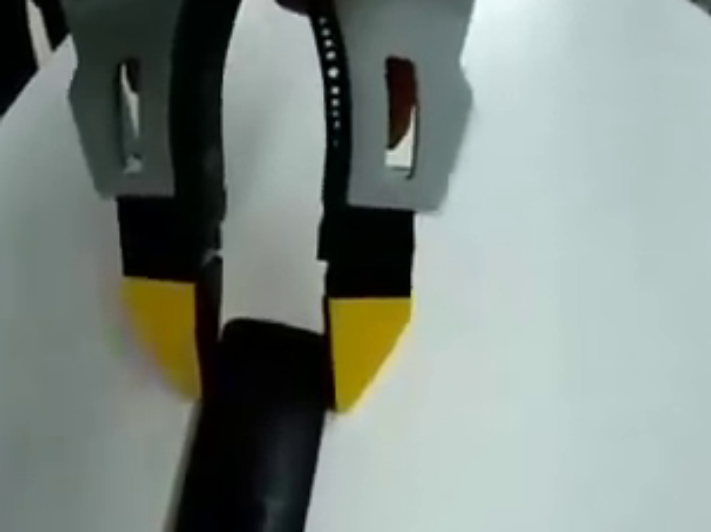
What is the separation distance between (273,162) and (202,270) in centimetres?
9.7

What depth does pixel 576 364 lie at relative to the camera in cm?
18.6

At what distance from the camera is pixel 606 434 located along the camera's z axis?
0.17 m

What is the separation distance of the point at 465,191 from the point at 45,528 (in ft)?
0.71

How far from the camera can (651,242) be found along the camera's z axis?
0.23 m

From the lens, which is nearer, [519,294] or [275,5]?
[519,294]

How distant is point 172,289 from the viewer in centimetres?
12.5

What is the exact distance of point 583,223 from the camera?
0.23m

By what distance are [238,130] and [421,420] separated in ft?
0.49

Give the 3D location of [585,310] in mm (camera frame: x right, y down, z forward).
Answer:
(101, 15, 200)

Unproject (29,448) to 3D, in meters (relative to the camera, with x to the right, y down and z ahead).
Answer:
(-0.111, 0.060, 0.135)

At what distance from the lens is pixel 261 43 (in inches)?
10.27

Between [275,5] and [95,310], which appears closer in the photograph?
[95,310]

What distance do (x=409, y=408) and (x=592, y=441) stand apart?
0.255ft

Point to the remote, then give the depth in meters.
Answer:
(249,465), 0.133 meters

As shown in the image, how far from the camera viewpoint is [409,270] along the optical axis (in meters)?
0.13

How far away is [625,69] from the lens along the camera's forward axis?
327mm

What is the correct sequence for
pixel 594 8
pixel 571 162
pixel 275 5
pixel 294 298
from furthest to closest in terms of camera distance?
pixel 594 8 → pixel 275 5 → pixel 571 162 → pixel 294 298
